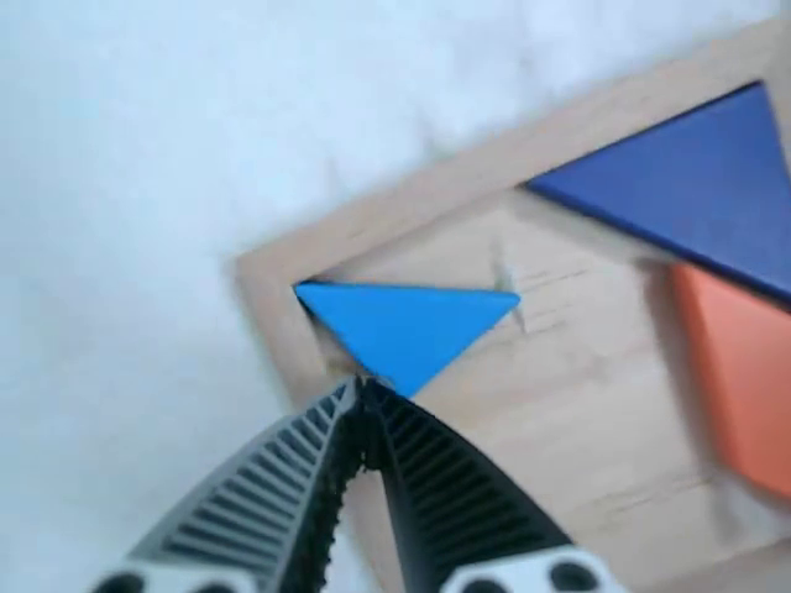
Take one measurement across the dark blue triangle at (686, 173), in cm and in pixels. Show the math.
Real size ≈ 3.0 cm
Edges: (657, 243), (717, 100)
Size in the image = √((717 − 657)² + (243 − 100)²) = 155 px
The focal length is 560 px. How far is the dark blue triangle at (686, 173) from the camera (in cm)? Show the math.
Distance from the camera = focal length × real size ÷ size in the image = 560 × 3.0 ÷ 155 = 10.8 cm
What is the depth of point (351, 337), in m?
0.12
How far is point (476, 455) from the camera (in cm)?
10.1
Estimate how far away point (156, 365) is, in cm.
12.8
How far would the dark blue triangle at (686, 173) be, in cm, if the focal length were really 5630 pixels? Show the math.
Distance from the camera = focal length × real size ÷ size in the image = 5630 × 3.0 ÷ 155 = 109.0 cm
